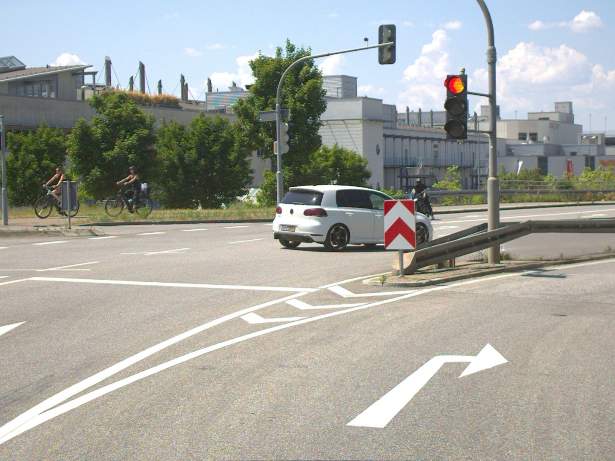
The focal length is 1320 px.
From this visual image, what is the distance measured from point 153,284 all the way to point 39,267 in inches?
130

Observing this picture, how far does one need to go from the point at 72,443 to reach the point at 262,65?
56643 mm

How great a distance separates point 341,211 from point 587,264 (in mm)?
5839

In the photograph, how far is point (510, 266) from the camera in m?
23.3

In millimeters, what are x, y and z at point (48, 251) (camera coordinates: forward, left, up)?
(25838, 5074, -403)

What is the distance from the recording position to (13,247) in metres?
26.7

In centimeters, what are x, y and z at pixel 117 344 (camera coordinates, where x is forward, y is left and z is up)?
(1231, 177, -106)

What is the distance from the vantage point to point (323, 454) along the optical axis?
298 inches

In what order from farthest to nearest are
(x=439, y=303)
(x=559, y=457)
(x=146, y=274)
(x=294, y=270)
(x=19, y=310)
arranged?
(x=294, y=270), (x=146, y=274), (x=439, y=303), (x=19, y=310), (x=559, y=457)

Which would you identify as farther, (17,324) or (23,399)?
(17,324)

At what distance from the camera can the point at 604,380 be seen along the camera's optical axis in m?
10.9

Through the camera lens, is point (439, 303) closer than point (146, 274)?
Yes

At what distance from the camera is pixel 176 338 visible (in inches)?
500

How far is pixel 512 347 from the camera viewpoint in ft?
42.1

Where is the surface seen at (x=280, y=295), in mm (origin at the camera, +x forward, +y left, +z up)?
(17627, 362, -859)

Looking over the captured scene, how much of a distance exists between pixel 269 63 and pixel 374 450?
56.5 meters

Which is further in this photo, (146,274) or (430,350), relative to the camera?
(146,274)

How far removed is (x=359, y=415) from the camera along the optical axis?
889cm

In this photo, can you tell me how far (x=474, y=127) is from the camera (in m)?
22.9

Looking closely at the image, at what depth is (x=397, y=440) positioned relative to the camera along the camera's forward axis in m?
8.18

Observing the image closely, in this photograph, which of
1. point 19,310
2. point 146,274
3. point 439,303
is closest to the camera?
point 19,310

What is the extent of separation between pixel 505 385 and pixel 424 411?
1.42m

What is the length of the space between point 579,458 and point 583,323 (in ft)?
25.6
